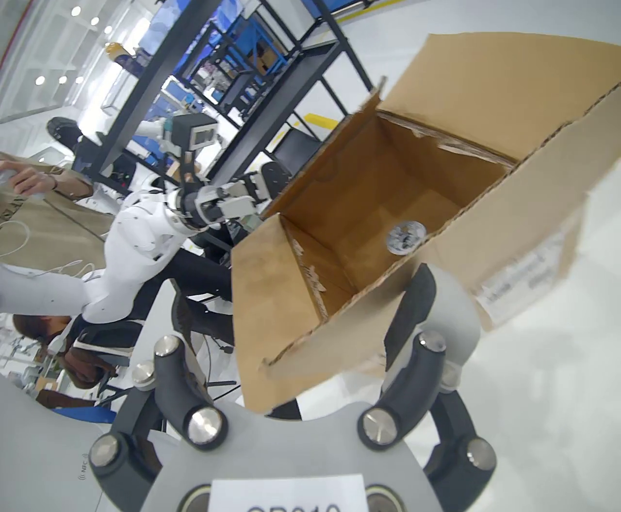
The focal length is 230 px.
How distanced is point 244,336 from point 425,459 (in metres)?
0.267

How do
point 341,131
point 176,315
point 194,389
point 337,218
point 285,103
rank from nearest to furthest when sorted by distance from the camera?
1. point 194,389
2. point 176,315
3. point 341,131
4. point 337,218
5. point 285,103

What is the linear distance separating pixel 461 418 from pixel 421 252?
0.064 m

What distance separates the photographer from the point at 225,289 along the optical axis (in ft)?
3.695

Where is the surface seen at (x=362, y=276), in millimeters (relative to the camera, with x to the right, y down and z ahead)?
(108, 38, 438)

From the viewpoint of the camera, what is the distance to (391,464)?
0.173ft

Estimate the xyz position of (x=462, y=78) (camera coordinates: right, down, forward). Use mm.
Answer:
(184, -208, 252)

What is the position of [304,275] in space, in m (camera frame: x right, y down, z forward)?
(0.000, 0.026, 0.312)

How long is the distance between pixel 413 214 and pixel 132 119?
78.2 centimetres

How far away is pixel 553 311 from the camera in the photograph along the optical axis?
246 millimetres

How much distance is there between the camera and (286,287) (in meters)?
0.314

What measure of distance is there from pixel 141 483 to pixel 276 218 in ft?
1.269

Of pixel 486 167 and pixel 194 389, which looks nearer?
pixel 194 389

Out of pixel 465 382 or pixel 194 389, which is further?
pixel 465 382

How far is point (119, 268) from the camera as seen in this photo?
0.458 meters

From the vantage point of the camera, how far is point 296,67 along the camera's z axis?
2.844 feet

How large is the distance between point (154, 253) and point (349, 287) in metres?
0.360

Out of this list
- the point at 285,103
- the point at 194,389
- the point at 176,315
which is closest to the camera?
the point at 194,389

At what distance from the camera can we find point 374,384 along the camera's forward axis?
0.352 m

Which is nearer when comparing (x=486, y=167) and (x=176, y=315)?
(x=176, y=315)

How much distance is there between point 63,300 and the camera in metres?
0.478

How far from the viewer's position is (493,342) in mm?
274

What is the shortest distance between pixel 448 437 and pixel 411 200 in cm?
42.7
